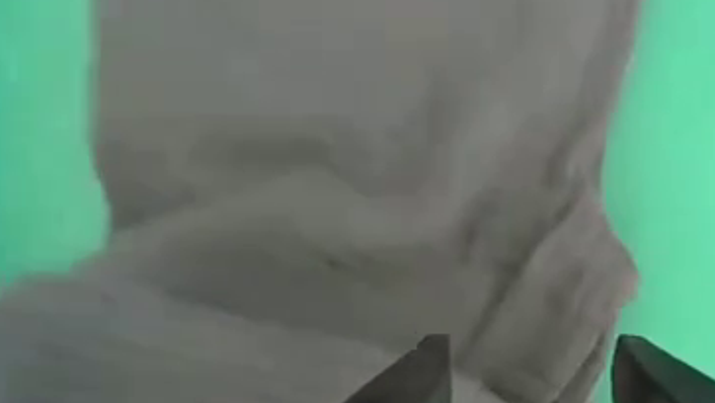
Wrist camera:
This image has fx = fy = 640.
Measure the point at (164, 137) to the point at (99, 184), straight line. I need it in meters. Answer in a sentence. The 3D distance between the point at (164, 137) and the point at (99, 184) comes to 0.033 meters.
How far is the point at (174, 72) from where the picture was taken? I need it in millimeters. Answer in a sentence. In this image, the depth of the point at (174, 72) is roughly 244 millimeters.
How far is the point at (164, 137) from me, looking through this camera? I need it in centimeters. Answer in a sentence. Relative to the camera, the point at (164, 137) sits at a depth of 24.3 centimeters.
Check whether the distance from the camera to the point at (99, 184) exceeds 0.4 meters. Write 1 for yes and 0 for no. 0
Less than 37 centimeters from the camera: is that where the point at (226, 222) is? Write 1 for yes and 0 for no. 1
